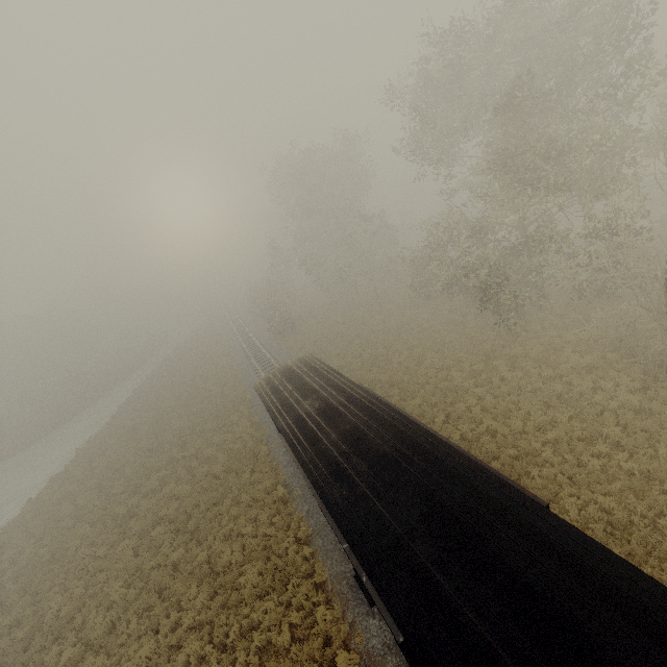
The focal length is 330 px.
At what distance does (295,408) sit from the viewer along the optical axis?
13086 mm

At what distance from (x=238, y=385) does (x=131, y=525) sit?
14.2 m

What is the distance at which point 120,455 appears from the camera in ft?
93.6

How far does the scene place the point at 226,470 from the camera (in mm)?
20781

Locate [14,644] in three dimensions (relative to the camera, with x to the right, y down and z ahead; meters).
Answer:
(-14.51, 14.13, 15.15)

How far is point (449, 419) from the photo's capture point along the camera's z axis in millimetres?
17000

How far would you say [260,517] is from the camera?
15875 mm

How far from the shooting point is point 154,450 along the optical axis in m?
26.8

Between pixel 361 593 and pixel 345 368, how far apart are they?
16.8m

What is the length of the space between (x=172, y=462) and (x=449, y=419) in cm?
1930

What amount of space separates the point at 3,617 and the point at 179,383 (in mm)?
25193

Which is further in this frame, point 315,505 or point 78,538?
point 78,538

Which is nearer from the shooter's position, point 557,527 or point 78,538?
point 557,527

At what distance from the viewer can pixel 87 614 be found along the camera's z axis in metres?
14.7

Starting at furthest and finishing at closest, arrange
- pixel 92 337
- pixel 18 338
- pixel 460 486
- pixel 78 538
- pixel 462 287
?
pixel 92 337 > pixel 18 338 > pixel 462 287 > pixel 78 538 > pixel 460 486

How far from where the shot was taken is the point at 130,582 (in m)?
15.5

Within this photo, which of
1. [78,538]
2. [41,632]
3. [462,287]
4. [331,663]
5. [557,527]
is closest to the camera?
[557,527]

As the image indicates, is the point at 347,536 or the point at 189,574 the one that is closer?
the point at 347,536
